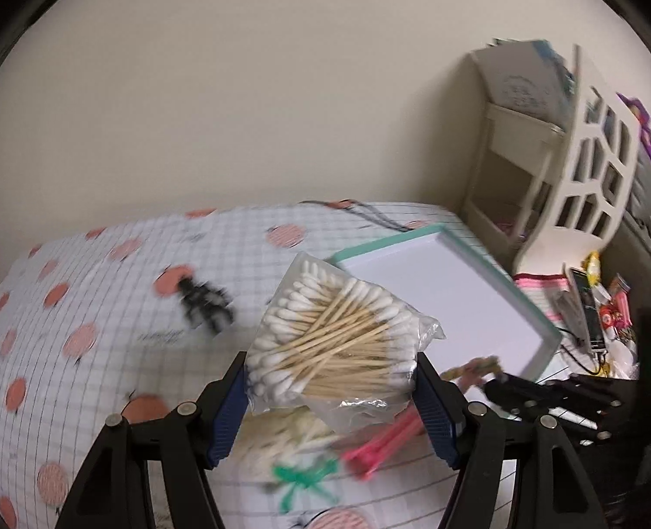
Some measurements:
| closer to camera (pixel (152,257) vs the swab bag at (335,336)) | swab bag at (335,336) |
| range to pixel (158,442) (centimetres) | 5.6 |
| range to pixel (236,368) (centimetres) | 9.5 |
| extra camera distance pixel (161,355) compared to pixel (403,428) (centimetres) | 6.3 |
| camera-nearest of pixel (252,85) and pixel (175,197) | pixel (252,85) |
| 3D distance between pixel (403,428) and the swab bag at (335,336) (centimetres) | 15.1 |
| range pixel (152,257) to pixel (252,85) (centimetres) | 36.4 |
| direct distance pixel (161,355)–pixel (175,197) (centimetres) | 39.2 |
